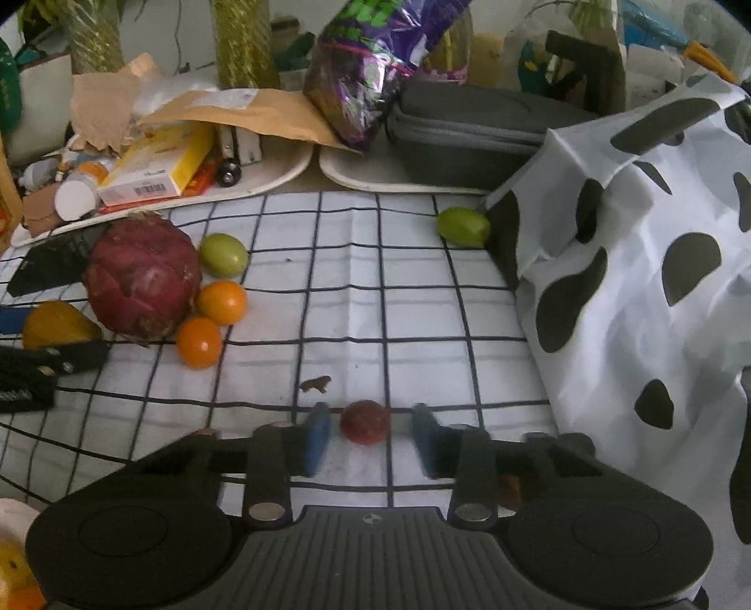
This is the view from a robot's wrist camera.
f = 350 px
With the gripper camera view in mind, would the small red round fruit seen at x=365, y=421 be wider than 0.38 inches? yes
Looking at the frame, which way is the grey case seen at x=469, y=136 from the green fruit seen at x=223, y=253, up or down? up
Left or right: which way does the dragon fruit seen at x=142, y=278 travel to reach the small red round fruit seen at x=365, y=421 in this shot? right
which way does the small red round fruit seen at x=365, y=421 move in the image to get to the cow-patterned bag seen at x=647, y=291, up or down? up
